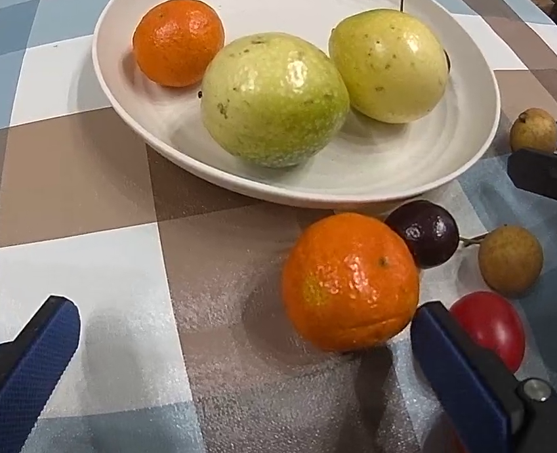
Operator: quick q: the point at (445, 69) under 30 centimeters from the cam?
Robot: yes
